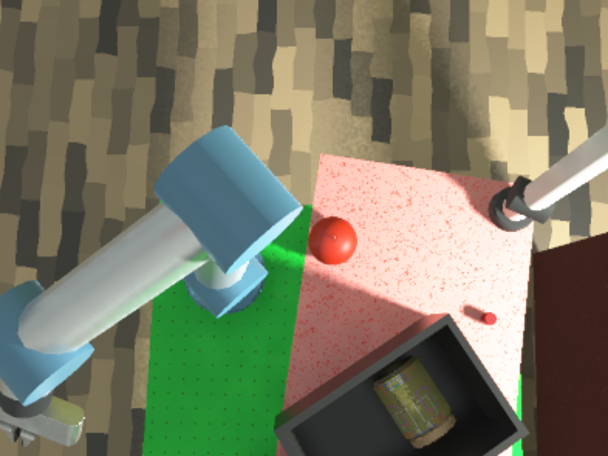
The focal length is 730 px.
What is the distance between the camera and the jar seen at (413, 402)? Tell me briefly. Answer: 43.8 in.
Give me the depth of point (158, 260). Tell me briefly. Answer: Looks like 28.7 in.
What depth would a depth sensor at the camera report for point (348, 455)? Tell me briefly. Answer: Point (348, 455) sits about 46.6 in away.
Range to point (472, 430)? Tell me briefly. Answer: About 46.0 in from the camera.
